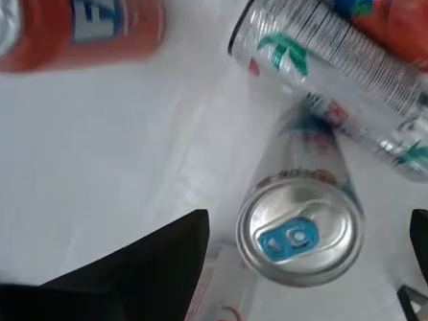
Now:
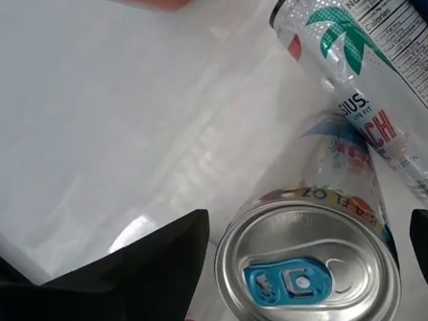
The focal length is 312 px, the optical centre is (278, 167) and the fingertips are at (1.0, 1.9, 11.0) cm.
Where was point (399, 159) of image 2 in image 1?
[357, 133]
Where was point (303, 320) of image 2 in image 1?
[307, 263]
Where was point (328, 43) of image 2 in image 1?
[279, 58]
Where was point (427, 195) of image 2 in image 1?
[387, 155]
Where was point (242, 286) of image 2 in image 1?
[259, 252]
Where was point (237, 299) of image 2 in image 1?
[259, 262]
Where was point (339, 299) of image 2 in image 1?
[326, 241]
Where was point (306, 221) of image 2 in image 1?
[292, 193]
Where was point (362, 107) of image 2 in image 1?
[317, 101]
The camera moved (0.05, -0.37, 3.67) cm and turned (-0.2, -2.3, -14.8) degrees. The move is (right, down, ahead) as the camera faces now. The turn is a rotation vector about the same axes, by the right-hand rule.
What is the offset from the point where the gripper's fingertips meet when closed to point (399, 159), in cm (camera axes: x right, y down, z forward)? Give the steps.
Match in image 1: (357, 133)
Lens distortion: small
Without the rotation = (357, 133) rotated by (0.2, 2.3, 14.8) degrees = (377, 155)
Shift in x = 377 − 399 = -22 px
Pixels from centre = 377 − 278 = 99 px
Depth = (focal length × move right − pixels from centre × move ahead) / shift = (312 × 0.05 − 99 × 3.67) / (-22) = (15.6 − 363.33) / (-22) = -347.73 / (-22) = 15.8 cm
Right of the camera = (x − centre x) × depth / focal length = (399 − 278) × 15.8 / 312 = 6.1 cm
Down from the camera = (y − centre y) × depth / focal length = (159 − 167) × 15.8 / 312 = -0.4 cm
Offset = (right, down, depth) − fingertips = (6.1, -0.4, 15.8) − (1.0, 1.9, 11.0) = (5.1, -2.3, 4.8) cm
If I closed now, would that point be between the fingertips? no
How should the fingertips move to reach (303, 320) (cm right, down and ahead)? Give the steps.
Match in image 1: (307, 263)
Lens distortion: small
Without the rotation = (307, 263) rotated by (0.2, 2.3, 14.8) degrees = (294, 268)
Shift in y = 268 − 320 = -52 px
Pixels from centre = 268 − 167 = 101 px
Depth = (focal length × move down − pixels from centre × move ahead) / shift = (312 × (-0.37) − 101 × 3.67) / (-52) = (-115.44 − 370.67) / (-52) = -486.11 / (-52) = 9.3 cm
Right of the camera = (x − centre x) × depth / focal length = (303 − 278) × 9.3 / 312 = 0.7 cm
Down from the camera = (y − centre y) × depth / focal length = (320 − 167) × 9.3 / 312 = 4.6 cm
Offset = (right, down, depth) − fingertips = (0.7, 4.6, 9.3) − (1.0, 1.9, 11.0) = (-0.3, 2.7, -1.7) cm
If I closed now, would that point be between the fingertips? no
